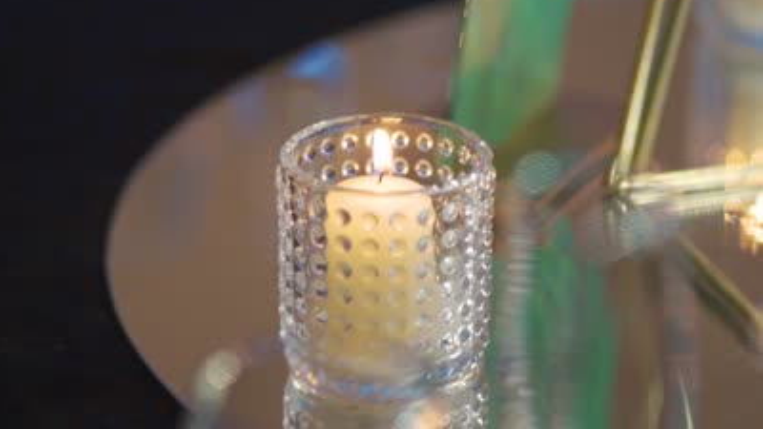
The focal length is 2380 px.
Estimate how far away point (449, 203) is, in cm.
73.0
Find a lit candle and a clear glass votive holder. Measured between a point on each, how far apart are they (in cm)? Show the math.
Lit candle: at (376, 265), depth: about 73.2 cm
Clear glass votive holder: at (384, 256), depth: about 73.0 cm
Gap across the image: about 0.4 cm
Depth gap = 73.2 - 73.0 = 0.2 cm
Total distance = sqrt(gap across the image^2 + depth gap^2) = sqrt(0.4^2 + 0.2^2) = 0.4 cm
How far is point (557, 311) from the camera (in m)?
0.80
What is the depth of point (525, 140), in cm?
92.7
